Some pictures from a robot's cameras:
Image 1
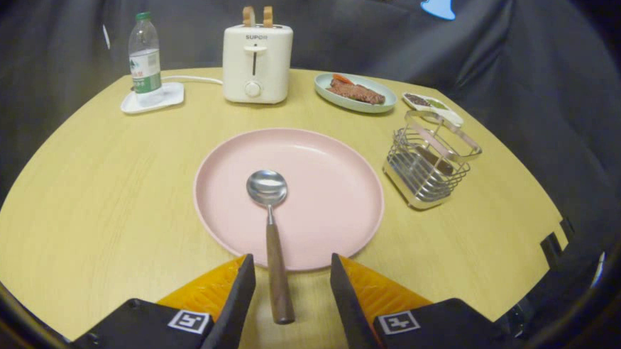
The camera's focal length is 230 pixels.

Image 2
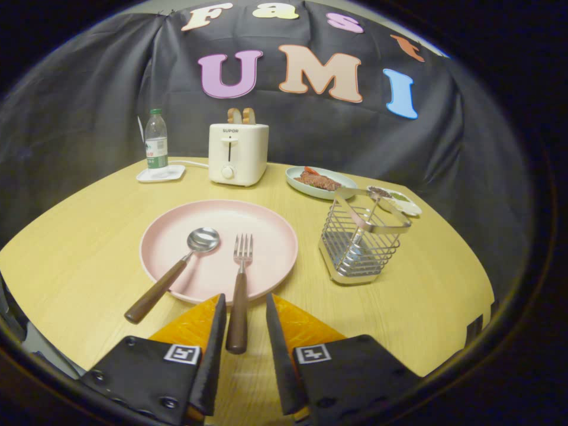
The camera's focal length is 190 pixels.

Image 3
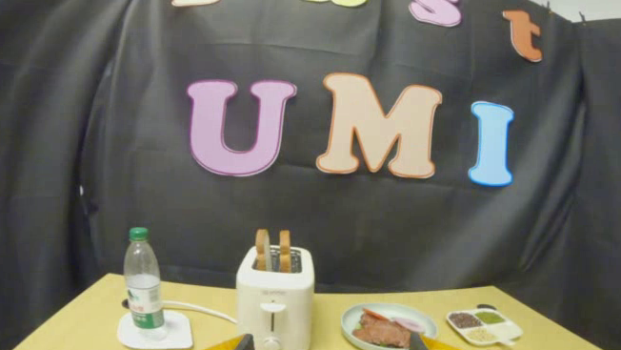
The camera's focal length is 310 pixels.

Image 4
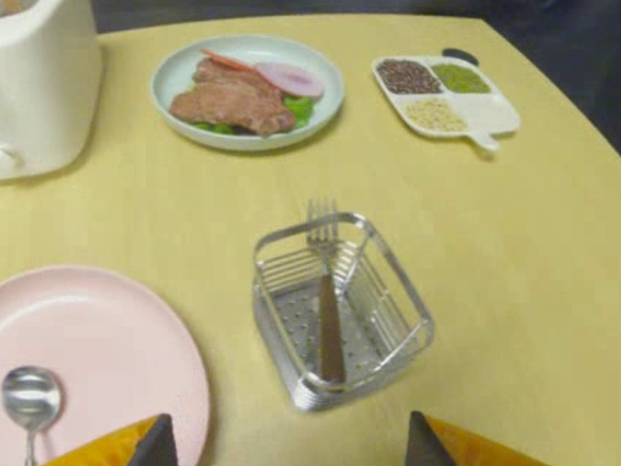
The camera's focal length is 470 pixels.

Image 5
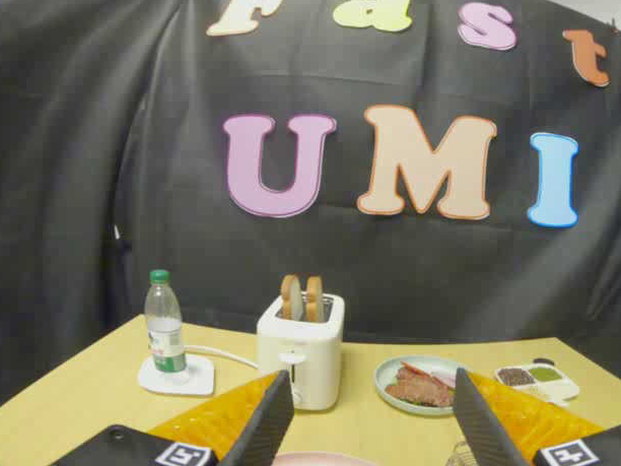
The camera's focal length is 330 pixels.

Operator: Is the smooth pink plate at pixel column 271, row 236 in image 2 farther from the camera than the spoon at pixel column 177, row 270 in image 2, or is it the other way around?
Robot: The smooth pink plate.
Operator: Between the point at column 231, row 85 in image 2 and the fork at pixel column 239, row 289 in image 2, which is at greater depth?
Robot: The point at column 231, row 85 in image 2.
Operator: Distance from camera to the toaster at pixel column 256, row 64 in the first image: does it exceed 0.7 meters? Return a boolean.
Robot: False
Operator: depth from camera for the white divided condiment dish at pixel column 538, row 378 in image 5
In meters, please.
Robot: 0.472 meters.
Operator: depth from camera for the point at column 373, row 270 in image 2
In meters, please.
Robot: 0.226 meters.
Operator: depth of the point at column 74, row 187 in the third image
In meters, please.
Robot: 0.789 meters.
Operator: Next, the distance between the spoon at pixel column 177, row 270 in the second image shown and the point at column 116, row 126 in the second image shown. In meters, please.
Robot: 1.024 meters.
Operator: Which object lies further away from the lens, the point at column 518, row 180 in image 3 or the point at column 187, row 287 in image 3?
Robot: The point at column 518, row 180 in image 3.
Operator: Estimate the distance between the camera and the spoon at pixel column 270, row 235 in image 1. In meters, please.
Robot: 0.186 meters.
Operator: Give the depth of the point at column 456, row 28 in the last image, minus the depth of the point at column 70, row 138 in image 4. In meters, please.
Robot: 0.341 meters.
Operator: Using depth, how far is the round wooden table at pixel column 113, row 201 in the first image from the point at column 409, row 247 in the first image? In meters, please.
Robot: 0.355 meters.
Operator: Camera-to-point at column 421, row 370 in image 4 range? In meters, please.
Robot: 0.332 meters.
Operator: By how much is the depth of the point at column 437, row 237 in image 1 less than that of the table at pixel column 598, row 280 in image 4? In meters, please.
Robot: 0.157 meters.
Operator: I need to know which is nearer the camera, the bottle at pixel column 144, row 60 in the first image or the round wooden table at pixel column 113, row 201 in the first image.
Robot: The round wooden table.
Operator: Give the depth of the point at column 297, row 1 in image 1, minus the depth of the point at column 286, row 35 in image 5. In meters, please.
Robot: -0.262 meters.
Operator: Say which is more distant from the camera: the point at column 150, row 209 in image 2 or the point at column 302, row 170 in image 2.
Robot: The point at column 302, row 170 in image 2.
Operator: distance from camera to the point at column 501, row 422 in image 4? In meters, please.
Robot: 0.309 meters.
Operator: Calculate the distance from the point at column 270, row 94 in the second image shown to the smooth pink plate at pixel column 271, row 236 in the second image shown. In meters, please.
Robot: 0.708 meters.
